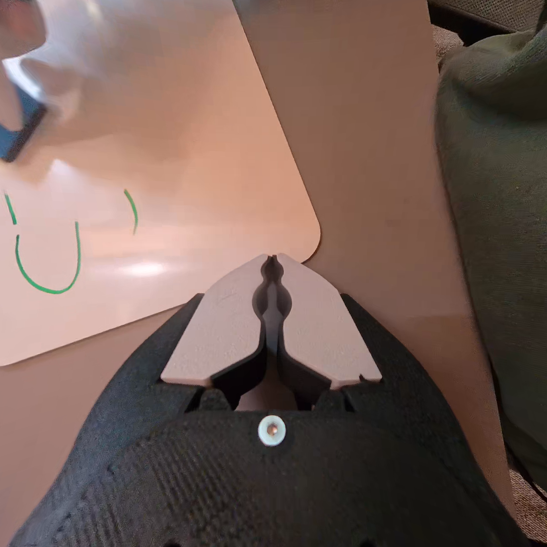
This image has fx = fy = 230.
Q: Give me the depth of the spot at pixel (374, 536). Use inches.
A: Roughly 1.5 in.
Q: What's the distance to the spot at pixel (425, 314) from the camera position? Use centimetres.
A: Roughly 14.5 cm.
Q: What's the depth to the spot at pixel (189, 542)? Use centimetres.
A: Its depth is about 3.6 cm.
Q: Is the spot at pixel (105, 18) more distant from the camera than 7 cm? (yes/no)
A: yes
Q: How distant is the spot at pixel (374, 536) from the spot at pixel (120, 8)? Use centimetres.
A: About 31.0 cm, straight-line.
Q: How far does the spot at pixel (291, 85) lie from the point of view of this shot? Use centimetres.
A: About 16.5 cm from the camera.
